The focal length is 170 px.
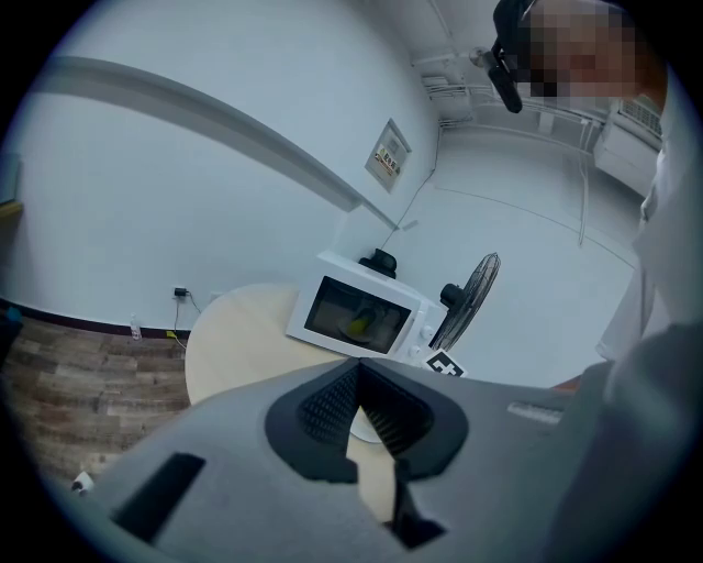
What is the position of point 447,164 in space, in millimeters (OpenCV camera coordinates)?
(1131, -1400, 1626)

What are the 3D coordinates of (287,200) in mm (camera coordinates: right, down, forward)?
(-474, -550, 1051)

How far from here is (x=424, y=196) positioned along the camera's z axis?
1.759m

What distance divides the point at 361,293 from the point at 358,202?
121.9 centimetres

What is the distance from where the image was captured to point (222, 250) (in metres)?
0.888

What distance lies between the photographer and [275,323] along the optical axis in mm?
486

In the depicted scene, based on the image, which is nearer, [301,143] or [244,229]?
[301,143]

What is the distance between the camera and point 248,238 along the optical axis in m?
0.980

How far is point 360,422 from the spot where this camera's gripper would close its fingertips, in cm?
28.7

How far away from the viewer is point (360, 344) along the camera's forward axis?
0.478 meters

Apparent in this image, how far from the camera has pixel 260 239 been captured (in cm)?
104.4

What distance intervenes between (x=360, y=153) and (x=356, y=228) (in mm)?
647

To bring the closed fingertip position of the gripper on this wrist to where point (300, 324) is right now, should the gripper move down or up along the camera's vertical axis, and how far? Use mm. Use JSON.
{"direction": "down", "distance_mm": 75}

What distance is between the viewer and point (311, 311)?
1.432ft

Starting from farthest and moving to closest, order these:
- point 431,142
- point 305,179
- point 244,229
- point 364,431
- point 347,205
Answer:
point 431,142 > point 347,205 > point 305,179 > point 244,229 > point 364,431

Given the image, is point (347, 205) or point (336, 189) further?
point (347, 205)

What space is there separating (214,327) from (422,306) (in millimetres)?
566

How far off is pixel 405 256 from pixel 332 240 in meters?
0.843

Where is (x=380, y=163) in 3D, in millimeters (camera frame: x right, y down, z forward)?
(228, -1030, 1288)

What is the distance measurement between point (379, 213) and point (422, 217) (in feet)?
1.777

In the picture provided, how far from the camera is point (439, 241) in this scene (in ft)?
5.216

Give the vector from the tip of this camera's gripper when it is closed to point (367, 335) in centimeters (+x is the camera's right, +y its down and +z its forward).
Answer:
(2.9, 11.6, 36.4)

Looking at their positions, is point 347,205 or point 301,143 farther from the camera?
point 347,205

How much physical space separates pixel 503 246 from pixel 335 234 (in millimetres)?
1553

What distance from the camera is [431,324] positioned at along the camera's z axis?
18.79 inches

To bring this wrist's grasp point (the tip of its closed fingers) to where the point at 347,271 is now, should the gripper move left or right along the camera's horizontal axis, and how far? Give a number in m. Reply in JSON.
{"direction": "left", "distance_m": 0.026}

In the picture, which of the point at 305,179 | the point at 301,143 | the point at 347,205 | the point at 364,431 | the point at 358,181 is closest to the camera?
the point at 364,431
